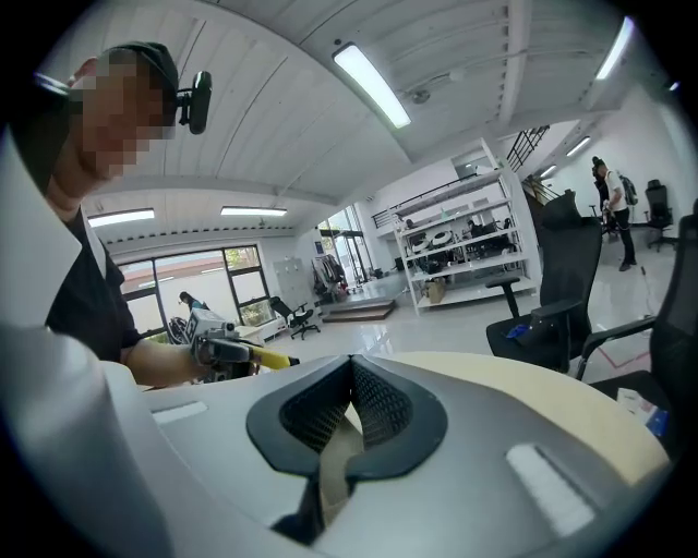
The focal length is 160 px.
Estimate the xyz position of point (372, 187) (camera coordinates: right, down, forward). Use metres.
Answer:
(0.441, -1.904, 3.274)

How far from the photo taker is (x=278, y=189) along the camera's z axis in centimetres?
257.9

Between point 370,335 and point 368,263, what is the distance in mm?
3509

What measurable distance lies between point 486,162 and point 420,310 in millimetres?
8137

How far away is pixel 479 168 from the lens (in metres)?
5.361

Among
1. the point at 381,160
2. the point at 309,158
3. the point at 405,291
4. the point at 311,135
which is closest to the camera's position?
the point at 311,135

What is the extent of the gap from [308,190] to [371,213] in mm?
3476

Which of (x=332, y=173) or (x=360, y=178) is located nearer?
(x=332, y=173)

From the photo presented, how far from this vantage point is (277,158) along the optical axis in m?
1.894

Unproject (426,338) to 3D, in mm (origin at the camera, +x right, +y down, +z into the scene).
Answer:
(970, 807, 1940)

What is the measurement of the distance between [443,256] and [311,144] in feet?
9.415

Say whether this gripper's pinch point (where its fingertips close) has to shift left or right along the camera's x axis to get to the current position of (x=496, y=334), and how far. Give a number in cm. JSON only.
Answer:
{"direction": "right", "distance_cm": 91.0}

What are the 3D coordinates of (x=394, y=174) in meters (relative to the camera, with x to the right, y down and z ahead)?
(0.851, -2.042, 2.945)

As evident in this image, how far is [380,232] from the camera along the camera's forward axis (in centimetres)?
610.6

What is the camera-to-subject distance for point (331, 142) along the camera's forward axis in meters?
1.902

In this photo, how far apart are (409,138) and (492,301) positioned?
2.912 m

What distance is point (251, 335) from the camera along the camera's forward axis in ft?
5.197

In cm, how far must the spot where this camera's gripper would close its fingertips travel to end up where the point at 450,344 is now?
201.9

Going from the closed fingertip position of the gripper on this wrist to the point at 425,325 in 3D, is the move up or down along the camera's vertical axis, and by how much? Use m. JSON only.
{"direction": "down", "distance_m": 0.683}

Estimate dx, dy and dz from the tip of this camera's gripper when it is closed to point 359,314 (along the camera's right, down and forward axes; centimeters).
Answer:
(17.3, 80.6, 350.1)

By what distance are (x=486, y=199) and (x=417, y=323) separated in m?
7.481

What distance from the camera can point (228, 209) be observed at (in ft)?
6.728

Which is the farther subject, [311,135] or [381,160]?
[381,160]

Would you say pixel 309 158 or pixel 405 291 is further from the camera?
pixel 405 291

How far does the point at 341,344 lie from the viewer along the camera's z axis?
2.550 metres

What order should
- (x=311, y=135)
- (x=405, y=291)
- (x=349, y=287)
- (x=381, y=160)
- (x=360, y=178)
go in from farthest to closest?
(x=349, y=287), (x=405, y=291), (x=360, y=178), (x=381, y=160), (x=311, y=135)

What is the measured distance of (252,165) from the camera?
71.44 inches
